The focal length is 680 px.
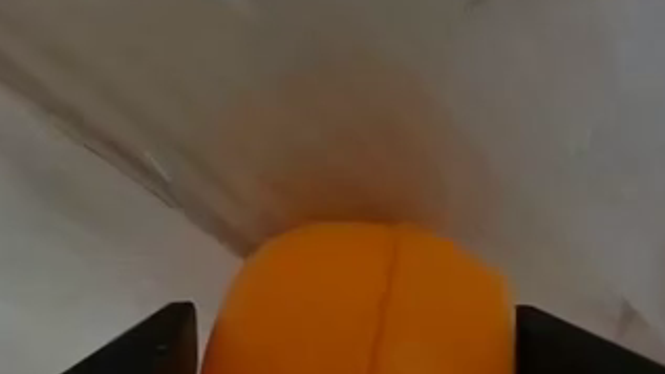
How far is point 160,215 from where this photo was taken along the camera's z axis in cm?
12.3

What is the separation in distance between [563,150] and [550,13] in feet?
0.087

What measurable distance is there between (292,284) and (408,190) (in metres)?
0.033

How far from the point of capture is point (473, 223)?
0.131m

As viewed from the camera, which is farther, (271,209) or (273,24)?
(271,209)

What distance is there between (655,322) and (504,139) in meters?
0.065

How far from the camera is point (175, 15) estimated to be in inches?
4.01

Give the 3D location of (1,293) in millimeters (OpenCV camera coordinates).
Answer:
(-66, 21, 130)

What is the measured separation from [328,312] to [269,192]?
31mm

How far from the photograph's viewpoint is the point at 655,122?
4.79 inches

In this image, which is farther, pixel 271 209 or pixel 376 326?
pixel 271 209

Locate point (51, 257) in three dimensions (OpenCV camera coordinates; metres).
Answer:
(-0.054, 0.013, 0.127)

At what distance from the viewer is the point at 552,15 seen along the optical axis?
10.8cm

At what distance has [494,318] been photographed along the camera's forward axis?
0.336 ft

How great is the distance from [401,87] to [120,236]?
0.058 m

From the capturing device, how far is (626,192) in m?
0.130

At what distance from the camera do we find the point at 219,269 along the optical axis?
0.434 feet

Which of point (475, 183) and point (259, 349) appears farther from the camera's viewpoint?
point (475, 183)

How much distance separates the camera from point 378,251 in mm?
106

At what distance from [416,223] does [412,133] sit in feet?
0.066

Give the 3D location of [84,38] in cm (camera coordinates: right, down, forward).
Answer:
(-3.8, -2.3, 10.3)
